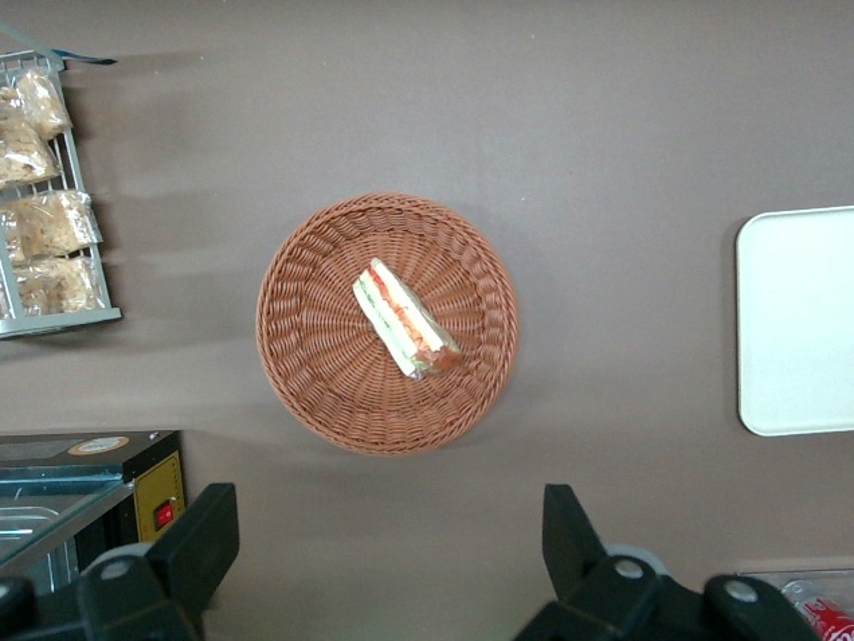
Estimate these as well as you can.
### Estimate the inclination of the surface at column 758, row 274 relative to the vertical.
90°

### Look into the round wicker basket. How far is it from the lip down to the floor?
4.5 centimetres

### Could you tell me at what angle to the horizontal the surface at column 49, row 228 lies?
12°

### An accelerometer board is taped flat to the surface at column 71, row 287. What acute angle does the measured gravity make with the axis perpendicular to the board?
14°

